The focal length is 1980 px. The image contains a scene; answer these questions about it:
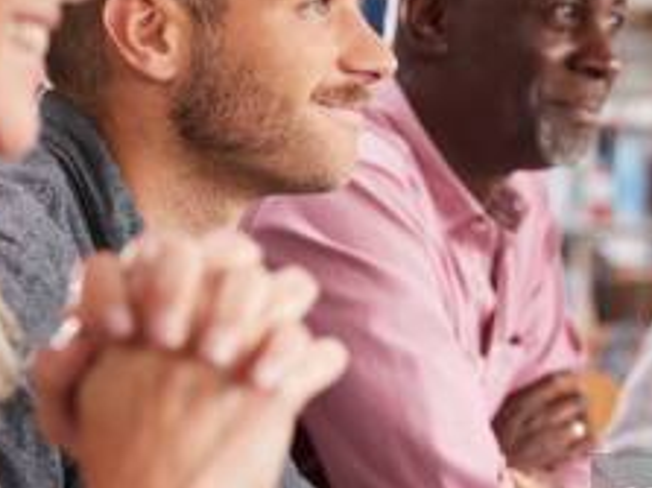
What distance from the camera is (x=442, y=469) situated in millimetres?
2104

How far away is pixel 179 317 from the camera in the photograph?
0.86m

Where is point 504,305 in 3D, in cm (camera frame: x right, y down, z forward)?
(23, 8, 257)

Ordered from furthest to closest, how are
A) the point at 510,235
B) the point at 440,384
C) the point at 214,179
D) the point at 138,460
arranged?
1. the point at 510,235
2. the point at 440,384
3. the point at 214,179
4. the point at 138,460

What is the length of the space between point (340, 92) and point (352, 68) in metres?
0.02

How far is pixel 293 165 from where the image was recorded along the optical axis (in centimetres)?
171

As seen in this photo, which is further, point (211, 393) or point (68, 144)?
point (68, 144)

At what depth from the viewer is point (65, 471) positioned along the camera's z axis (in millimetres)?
1407

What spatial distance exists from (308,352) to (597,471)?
63.4 inches

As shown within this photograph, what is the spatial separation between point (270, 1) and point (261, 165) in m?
0.14

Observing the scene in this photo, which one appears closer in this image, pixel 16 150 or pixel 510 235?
pixel 16 150

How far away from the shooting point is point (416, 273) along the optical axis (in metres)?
2.23

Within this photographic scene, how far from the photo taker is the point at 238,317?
0.86m

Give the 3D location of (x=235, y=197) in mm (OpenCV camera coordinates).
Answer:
(-77, -40, 1709)

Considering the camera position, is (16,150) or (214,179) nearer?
(16,150)

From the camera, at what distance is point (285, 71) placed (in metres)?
1.72

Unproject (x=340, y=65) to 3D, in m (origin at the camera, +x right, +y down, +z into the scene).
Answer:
(0.01, -0.16, 1.76)

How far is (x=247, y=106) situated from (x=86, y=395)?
83cm

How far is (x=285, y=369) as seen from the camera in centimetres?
86

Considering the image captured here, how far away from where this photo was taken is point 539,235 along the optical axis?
276cm

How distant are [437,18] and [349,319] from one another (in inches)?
24.5

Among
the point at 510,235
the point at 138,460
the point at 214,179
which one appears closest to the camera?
the point at 138,460

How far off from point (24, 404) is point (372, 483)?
0.89 m
